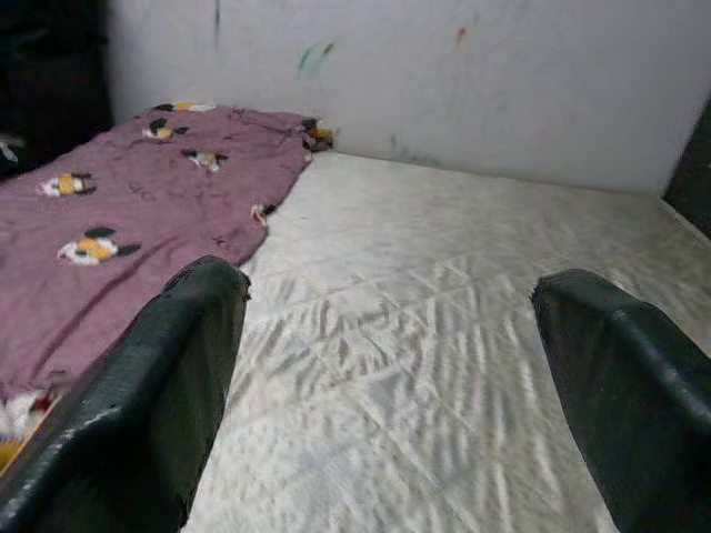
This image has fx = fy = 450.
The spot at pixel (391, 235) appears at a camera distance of 100.0 centimeters.
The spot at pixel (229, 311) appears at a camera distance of 8.6 centimeters.
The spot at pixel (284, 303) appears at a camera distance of 76.0 centimeters.
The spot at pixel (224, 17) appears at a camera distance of 134.3 centimeters.
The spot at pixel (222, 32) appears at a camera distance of 136.4 centimeters.
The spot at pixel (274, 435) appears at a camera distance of 53.7 centimeters.
